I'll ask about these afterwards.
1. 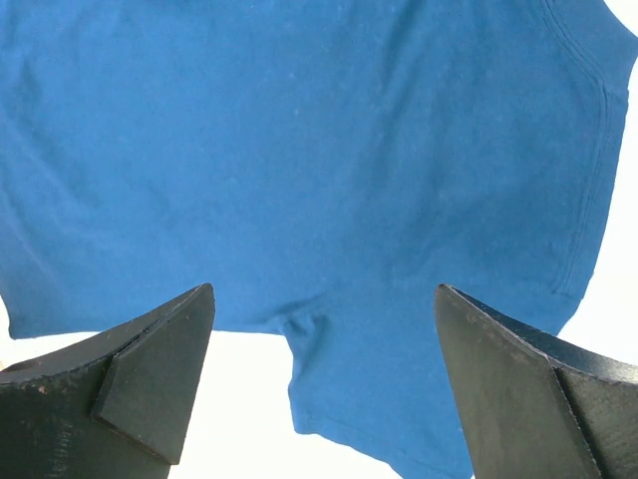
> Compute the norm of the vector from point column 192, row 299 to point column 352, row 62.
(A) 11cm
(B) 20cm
B
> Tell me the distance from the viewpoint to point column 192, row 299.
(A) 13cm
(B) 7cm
A
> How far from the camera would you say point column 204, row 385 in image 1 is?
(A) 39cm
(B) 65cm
A
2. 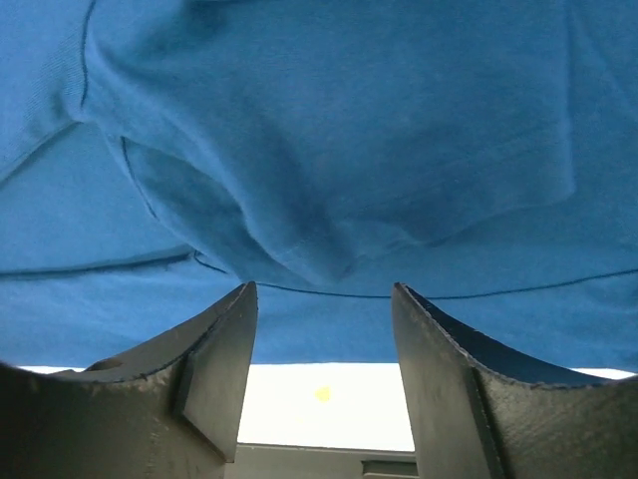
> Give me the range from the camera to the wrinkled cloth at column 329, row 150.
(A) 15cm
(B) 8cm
A
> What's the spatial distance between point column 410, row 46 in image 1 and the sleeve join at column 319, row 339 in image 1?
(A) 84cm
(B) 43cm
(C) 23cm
C
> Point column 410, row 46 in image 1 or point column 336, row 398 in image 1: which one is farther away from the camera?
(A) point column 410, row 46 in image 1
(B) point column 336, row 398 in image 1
B
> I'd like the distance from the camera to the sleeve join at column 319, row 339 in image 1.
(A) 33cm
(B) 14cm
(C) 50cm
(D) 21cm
A
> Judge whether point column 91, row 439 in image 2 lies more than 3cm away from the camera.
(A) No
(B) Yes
B
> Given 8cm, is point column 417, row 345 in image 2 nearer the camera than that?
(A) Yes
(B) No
B
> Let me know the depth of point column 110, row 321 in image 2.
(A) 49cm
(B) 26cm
B
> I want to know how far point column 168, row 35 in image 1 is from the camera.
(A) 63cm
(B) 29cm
B
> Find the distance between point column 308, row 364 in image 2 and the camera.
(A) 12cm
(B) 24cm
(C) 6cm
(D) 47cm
B
